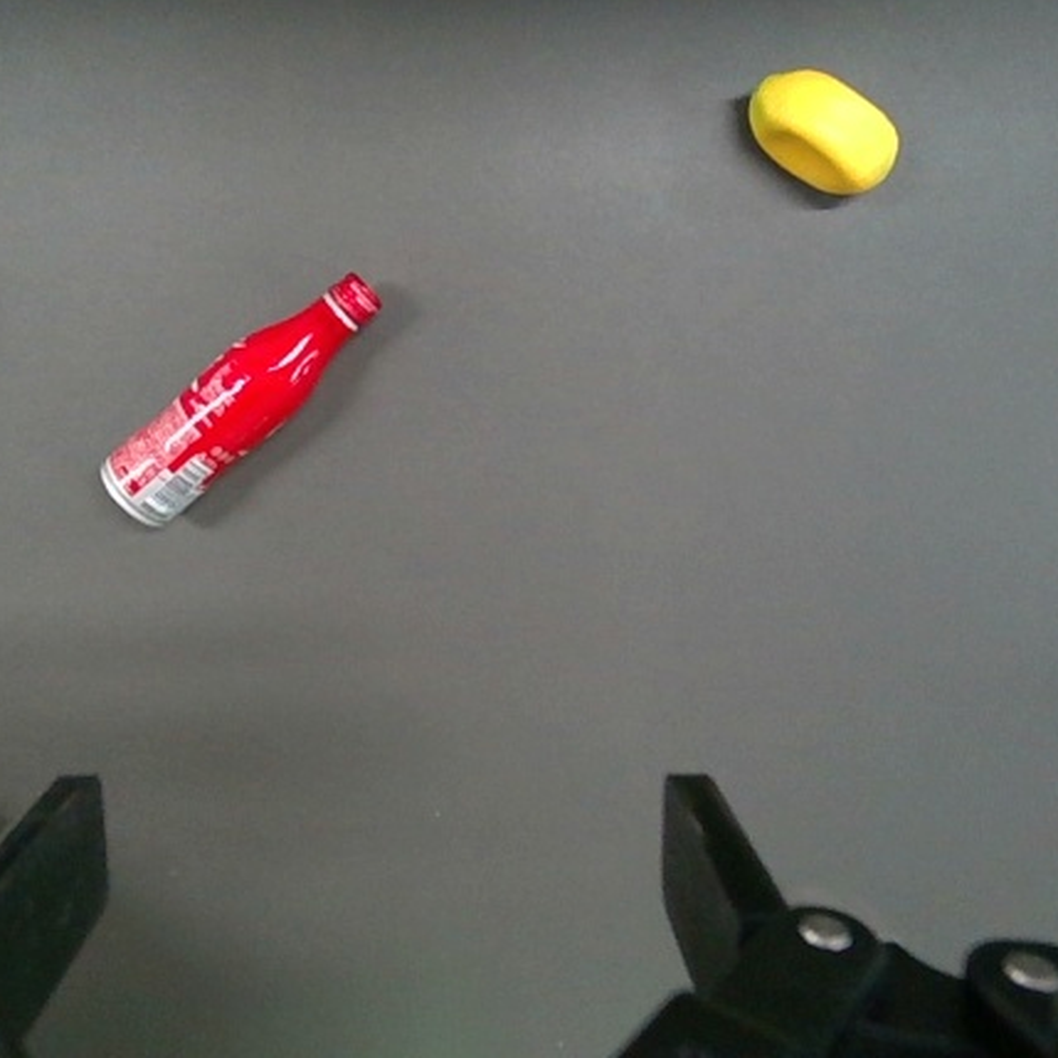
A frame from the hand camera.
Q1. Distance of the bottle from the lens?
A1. approximately 20.7 in

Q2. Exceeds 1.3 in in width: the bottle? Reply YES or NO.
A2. YES

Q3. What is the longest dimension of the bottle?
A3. approximately 7.3 in

